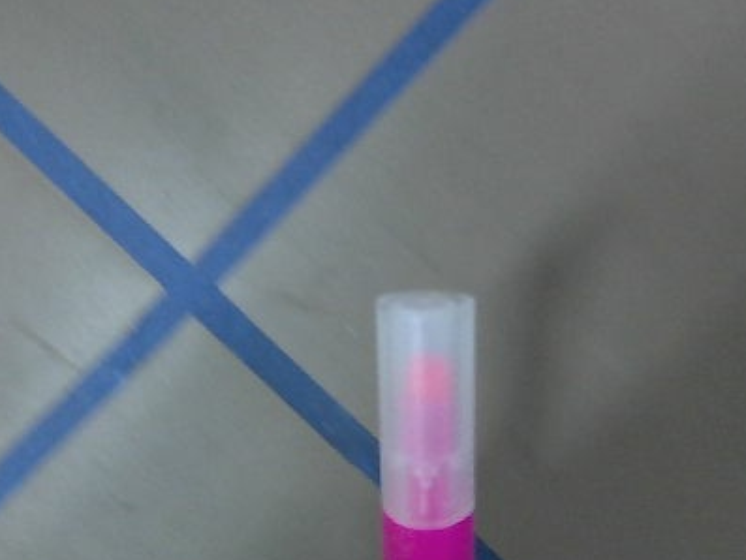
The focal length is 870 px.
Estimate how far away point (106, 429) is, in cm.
24.3
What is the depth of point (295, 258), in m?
0.23
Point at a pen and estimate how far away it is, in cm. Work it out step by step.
Pixel: (425, 327)
Endpoints: (384, 528), (472, 528)
Apparent size = 472 − 384 = 88 px
True size ≈ 1.5 cm
Depth = focal length × true size ÷ apparent size = 870 × 1.5 ÷ 88 = 14.8 cm
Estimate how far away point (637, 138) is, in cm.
22.1
